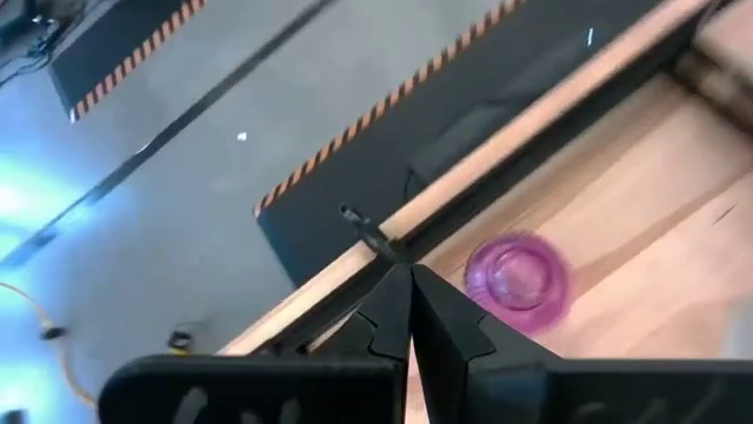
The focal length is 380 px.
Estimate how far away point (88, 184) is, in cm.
169.3
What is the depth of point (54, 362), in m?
1.485
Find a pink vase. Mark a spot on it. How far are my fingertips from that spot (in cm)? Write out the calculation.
Where the fingertips would meet: pixel (414, 281), depth ≈ 11.0 cm
Pink vase: pixel (515, 273), depth ≈ 21.1 cm
Ahead = object depth - fingertip depth = 21.1 - 11.0 = 10.1 cm
Right of the fingertips ≈ 6.6 cm
Down from the fingertips ≈ 1.3 cm
Distance = √(ahead² + right² + down²) = √(10.1² + 6.6² + 1.3²) = 12.1 cm
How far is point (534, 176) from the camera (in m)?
0.315
